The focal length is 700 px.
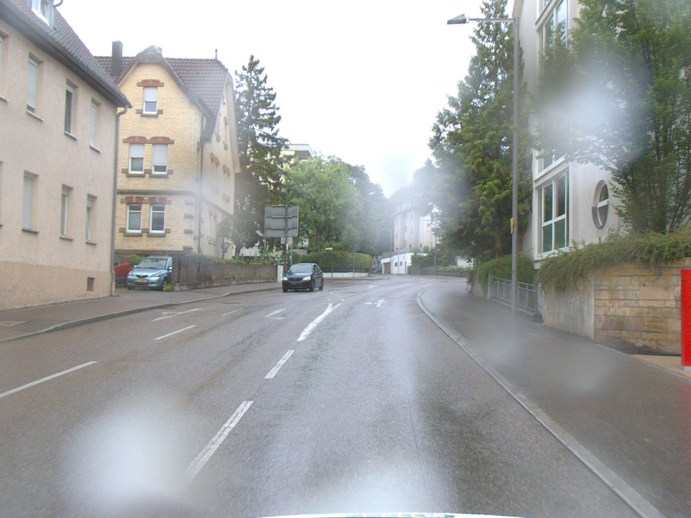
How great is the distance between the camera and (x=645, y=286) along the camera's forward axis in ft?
39.7

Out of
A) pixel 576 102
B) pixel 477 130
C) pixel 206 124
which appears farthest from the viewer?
pixel 206 124

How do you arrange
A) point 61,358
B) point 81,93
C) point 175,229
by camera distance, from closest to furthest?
point 61,358 → point 81,93 → point 175,229

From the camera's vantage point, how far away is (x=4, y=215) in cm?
1755

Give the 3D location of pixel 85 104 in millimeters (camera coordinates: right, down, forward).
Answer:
(-8259, -4683, 22345)

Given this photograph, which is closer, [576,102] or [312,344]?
[312,344]

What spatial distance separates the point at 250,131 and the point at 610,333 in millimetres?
46715

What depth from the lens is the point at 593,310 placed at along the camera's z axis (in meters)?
13.1

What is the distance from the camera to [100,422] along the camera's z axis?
22.0 ft

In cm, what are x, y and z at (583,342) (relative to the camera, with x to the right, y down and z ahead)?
(450, 151, 1307)

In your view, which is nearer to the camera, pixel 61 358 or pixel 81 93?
pixel 61 358

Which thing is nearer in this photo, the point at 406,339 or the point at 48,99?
the point at 406,339

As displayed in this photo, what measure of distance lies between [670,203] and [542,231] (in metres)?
9.56

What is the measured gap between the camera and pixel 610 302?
1269 cm

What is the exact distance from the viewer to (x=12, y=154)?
17.9 metres

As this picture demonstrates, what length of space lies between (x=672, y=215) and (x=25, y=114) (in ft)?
52.5

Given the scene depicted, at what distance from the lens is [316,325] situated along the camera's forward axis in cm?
1676

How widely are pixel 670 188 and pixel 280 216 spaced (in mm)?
34714

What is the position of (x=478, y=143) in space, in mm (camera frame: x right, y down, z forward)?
(5017, -4139, 26200)

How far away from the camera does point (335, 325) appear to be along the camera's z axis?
1665 cm

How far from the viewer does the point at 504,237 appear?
93.9 feet

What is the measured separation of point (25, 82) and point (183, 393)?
13522mm

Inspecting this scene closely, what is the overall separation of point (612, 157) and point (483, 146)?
38.2 feet
